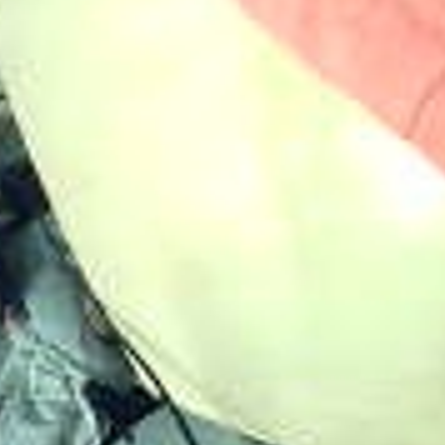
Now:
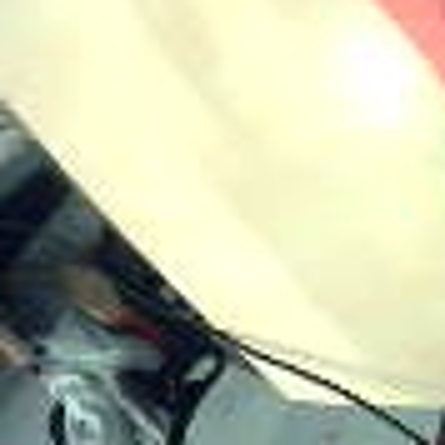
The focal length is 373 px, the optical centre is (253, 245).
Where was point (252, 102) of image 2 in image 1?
[89, 76]
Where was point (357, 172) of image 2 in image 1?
[137, 141]
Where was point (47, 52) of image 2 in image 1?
[14, 24]
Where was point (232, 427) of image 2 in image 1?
out of view
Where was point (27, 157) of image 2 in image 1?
hidden
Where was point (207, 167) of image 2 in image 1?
[73, 127]
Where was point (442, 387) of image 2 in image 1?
[236, 407]
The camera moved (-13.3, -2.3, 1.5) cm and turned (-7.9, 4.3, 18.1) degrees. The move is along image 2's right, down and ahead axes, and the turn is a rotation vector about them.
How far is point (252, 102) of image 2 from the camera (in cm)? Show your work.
Match in image 1: (89, 76)
Lens distortion: too large to triangulate
Depth ≈ 15.1 cm
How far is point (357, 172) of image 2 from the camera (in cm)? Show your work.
Match in image 1: (137, 141)
Lens distortion: too large to triangulate
Depth ≈ 15.3 cm
